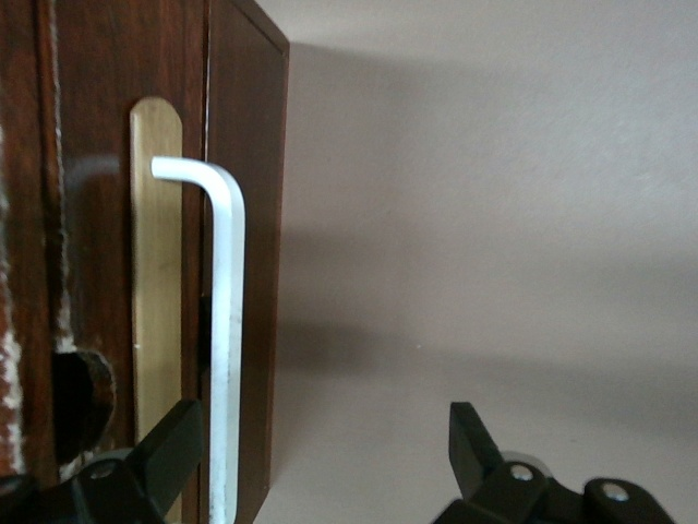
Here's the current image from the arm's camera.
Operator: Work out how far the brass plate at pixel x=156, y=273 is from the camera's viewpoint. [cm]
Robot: about 16.0 cm
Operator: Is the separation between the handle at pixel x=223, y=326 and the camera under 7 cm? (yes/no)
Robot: no
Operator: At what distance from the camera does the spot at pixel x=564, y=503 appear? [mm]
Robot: about 100 mm
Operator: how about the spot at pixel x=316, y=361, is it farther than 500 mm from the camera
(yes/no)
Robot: no
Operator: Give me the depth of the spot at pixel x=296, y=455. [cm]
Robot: about 33.5 cm
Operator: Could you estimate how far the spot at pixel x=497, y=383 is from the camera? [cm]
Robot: about 29.9 cm
